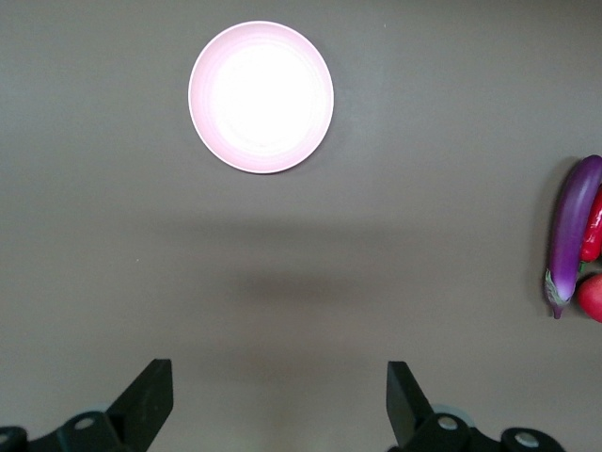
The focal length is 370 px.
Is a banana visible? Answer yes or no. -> no
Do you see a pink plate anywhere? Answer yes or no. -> yes
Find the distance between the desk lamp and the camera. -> The camera can't see the desk lamp from here.
